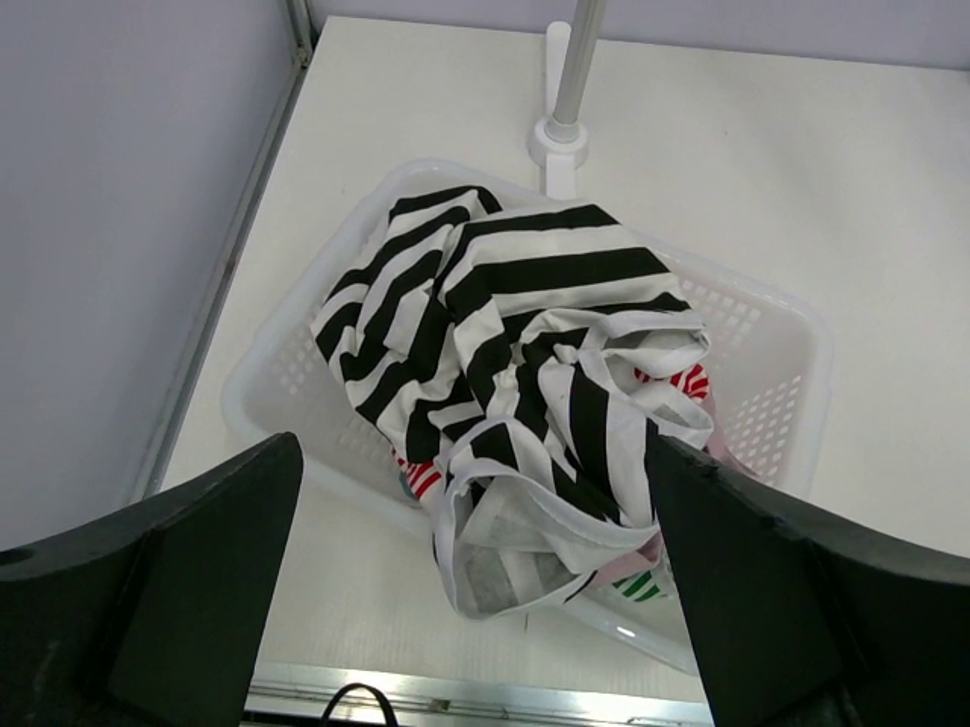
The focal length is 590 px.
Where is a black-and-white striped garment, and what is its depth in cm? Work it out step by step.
Location: (487, 333)
Opposite edges: (392, 446), (681, 296)
Span in pixels = √((681 - 392)² + (446 - 296)²) = 326 px
Real span ≈ 19.8 cm
Depth = focal length × real span / span in pixels = 590 × 19.8 / 326 = 35.8 cm
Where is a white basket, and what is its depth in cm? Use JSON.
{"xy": [769, 362], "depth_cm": 42.1}
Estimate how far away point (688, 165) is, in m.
0.618
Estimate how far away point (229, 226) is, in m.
0.588
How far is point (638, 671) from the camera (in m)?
0.397
